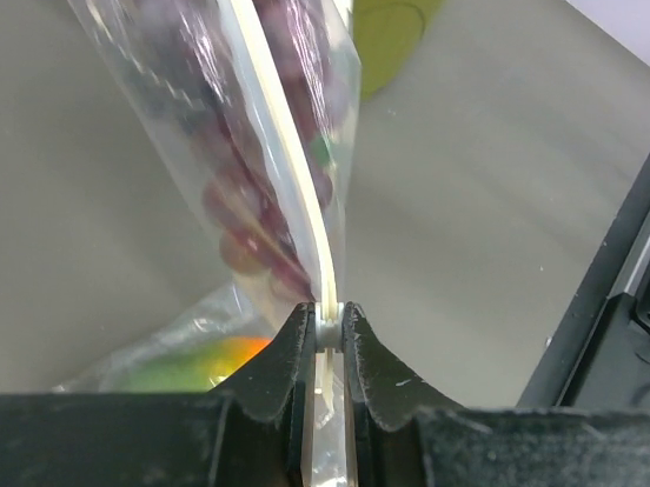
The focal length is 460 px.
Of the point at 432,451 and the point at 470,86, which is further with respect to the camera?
the point at 470,86

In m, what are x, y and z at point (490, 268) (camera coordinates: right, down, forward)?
(0.146, 0.022, 0.405)

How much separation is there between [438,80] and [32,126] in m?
0.374

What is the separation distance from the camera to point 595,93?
1.762ft

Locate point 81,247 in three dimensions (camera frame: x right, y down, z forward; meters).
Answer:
(-0.173, 0.003, 0.326)

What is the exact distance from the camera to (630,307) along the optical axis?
1.388 ft

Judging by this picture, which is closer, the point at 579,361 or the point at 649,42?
the point at 579,361

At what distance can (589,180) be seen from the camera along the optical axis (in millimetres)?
480

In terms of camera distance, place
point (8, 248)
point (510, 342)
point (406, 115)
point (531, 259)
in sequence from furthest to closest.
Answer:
point (406, 115) → point (531, 259) → point (510, 342) → point (8, 248)

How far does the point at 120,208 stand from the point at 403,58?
0.259 m

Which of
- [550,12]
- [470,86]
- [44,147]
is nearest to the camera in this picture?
[44,147]

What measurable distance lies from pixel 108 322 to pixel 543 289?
0.359m

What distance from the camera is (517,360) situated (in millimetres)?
377

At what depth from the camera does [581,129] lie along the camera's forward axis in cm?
50.7

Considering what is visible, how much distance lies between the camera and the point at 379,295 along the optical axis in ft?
1.209

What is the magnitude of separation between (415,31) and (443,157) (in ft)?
0.414

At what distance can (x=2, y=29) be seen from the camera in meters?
0.379

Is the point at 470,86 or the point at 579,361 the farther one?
the point at 470,86

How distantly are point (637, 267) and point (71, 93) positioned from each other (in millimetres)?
538

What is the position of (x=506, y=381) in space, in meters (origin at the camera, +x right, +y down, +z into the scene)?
(0.147, 0.112, 0.368)

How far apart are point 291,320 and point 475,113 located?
415 millimetres

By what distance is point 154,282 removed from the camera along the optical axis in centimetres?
32.8

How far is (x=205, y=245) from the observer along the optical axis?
34.9 centimetres
